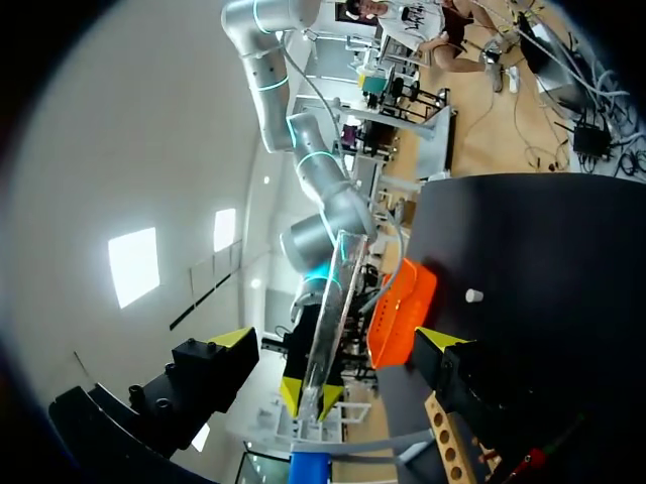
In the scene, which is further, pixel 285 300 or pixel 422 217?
pixel 285 300

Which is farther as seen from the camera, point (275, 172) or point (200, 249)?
point (275, 172)

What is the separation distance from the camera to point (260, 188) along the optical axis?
13.087 ft

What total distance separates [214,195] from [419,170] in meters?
2.633

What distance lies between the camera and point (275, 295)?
18.599 ft

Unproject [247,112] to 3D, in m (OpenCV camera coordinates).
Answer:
(-1.372, -2.240, 2.686)

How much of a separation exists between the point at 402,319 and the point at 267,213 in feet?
15.586

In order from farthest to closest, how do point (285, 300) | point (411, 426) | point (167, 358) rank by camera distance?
point (285, 300) > point (167, 358) > point (411, 426)

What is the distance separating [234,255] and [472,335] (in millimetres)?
3834

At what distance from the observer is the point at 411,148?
284.1 centimetres

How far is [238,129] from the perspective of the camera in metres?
2.616

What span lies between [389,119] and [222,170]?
225.5cm

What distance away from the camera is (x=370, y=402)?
2543 mm

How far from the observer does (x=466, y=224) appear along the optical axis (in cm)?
37.6

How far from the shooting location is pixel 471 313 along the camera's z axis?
312 millimetres

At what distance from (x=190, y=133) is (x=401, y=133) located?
11.332ft

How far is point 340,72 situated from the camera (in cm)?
405.5

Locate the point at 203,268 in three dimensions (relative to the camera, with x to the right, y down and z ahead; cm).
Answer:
(-177.8, 22.1, 253.7)

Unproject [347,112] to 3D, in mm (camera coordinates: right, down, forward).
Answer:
(146, -1472, 1902)

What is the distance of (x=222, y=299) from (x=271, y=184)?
2724 millimetres

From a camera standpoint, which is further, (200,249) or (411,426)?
(200,249)

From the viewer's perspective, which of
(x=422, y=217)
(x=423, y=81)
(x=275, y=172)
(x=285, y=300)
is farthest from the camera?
(x=285, y=300)

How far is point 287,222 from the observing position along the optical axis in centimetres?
517.3
